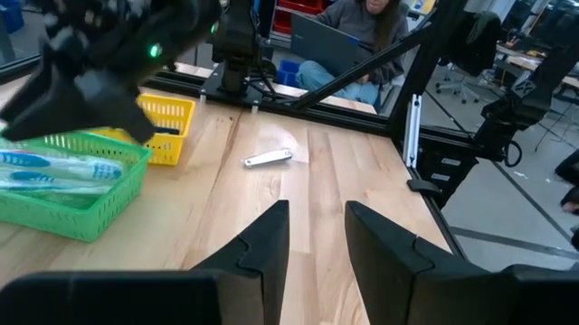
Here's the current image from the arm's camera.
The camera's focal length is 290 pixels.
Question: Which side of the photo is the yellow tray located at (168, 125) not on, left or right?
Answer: right

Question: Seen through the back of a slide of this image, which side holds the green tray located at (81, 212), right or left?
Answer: right

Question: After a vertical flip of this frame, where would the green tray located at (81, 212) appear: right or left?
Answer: left

